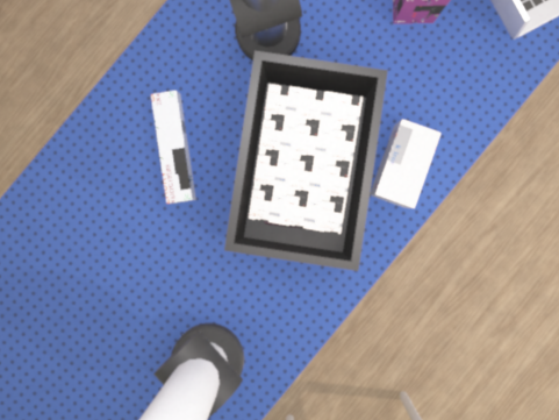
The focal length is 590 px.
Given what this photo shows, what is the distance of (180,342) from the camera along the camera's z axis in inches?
39.88

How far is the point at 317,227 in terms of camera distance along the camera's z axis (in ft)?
2.95

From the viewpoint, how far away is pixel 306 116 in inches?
35.03

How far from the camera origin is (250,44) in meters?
1.00

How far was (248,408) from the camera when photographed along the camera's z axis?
3.431 feet

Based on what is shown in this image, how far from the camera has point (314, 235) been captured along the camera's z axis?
1.04 m

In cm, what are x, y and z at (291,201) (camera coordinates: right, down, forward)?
(1.8, -1.3, 90.2)

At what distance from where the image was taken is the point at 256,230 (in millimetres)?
1039

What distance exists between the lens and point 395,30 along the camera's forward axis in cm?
103.0

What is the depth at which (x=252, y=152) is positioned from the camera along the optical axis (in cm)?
95.5
